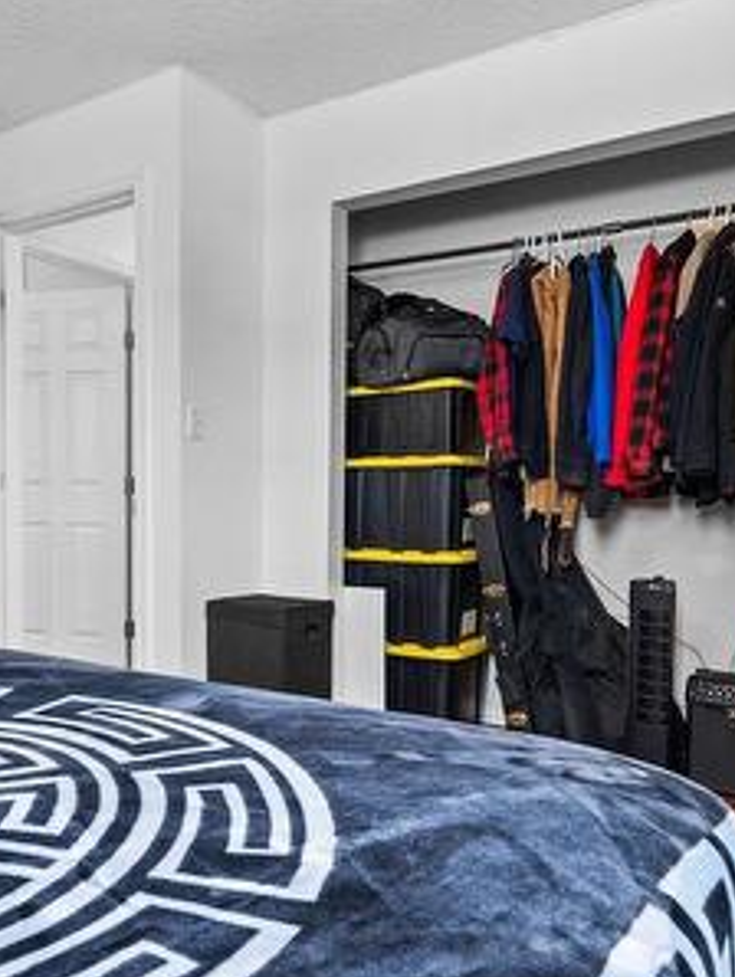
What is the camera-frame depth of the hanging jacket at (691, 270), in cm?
279.3
